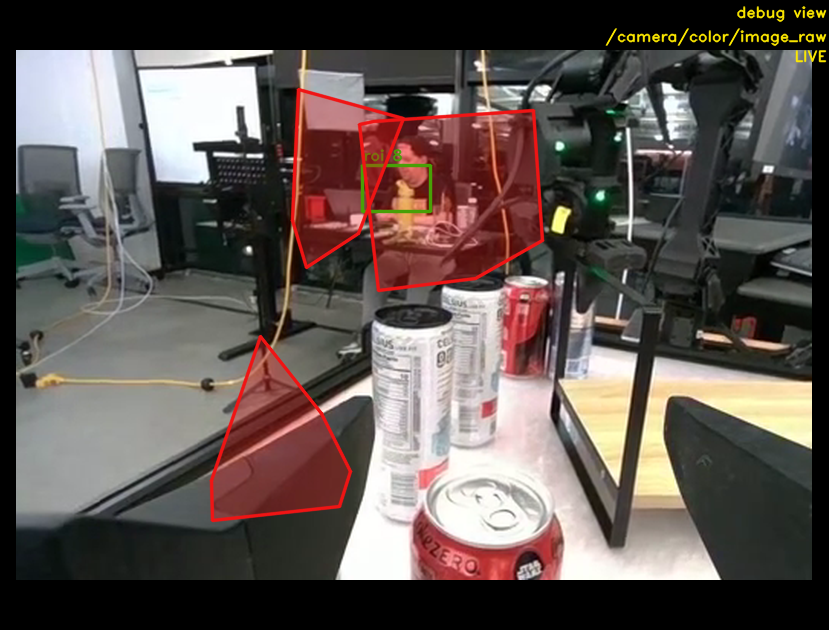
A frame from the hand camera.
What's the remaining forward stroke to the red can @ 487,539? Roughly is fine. 7 cm
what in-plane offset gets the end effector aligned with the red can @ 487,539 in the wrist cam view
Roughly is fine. 0 cm left and 10 cm down
